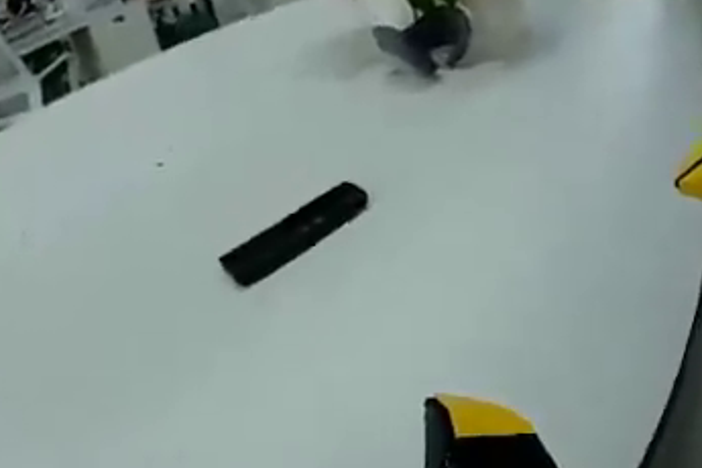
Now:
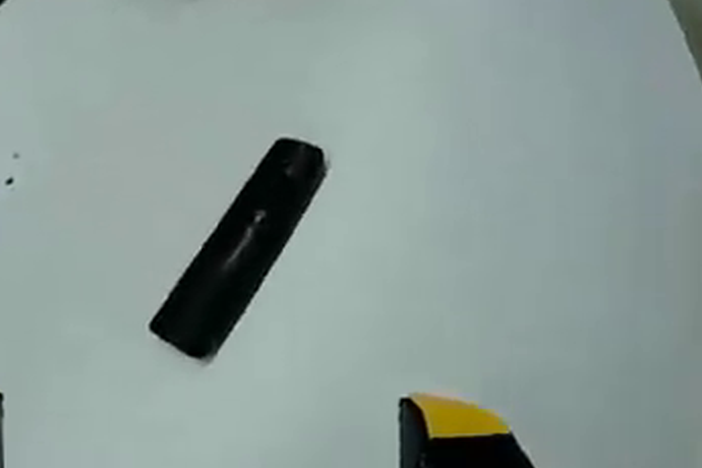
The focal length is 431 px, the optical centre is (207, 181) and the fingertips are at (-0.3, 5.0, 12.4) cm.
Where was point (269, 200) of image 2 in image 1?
[328, 213]
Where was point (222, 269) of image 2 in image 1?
[283, 242]
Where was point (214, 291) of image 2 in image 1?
[270, 251]
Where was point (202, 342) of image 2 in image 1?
[250, 276]
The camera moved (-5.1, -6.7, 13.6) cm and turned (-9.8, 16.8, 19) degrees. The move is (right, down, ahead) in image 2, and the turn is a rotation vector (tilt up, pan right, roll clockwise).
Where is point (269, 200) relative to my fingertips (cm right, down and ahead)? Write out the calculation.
Same point in image 1: (328, 213)
Lens distortion: small
Corrected for the turn = (328, 213) rotated by (9.8, -16.8, -19) degrees = (193, 121)
Disparity in y = 121 - 200 = -79 px
Pixels from centre = 121 - 181 = -60 px
Depth = (focal length × move down - pixels from centre × move ahead) / disparity = (431 × (-6.7) - (-60) × 13.6) / (-79) = (-2887.7 - (-816)) / (-79) = -2071.7 / (-79) = 26.2 cm
Right of the camera = (x - centre x) × depth / focal length = (269 - 207) × 26.2 / 431 = 3.8 cm
Down from the camera = (y - centre y) × depth / focal length = (200 - 181) × 26.2 / 431 = 1.2 cm
From the fingertips = (right, down, depth) - fingertips = (3.8, 1.2, 26.2) - (-0.3, 5.0, 12.4) = (4.1, -3.8, 13.8) cm
Between the fingers? no
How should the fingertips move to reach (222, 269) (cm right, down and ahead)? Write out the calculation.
Same point in image 1: (283, 242)
Lens distortion: small
Corrected for the turn = (283, 242) rotated by (9.8, -16.8, -19) degrees = (161, 162)
Disparity in y = 162 - 269 = -107 px
Pixels from centre = 162 - 181 = -19 px
Depth = (focal length × move down - pixels from centre × move ahead) / disparity = (431 × (-6.7) - (-19) × 13.6) / (-107) = (-2887.7 - (-258.4)) / (-107) = -2629.3 / (-107) = 24.6 cm
Right of the camera = (x - centre x) × depth / focal length = (222 - 207) × 24.6 / 431 = 0.9 cm
Down from the camera = (y - centre y) × depth / focal length = (269 - 181) × 24.6 / 431 = 5.0 cm
From the fingertips = (right, down, depth) - fingertips = (0.9, 5.0, 24.6) - (-0.3, 5.0, 12.4) = (1.2, 0.0, 12.2) cm
Between the fingers? no
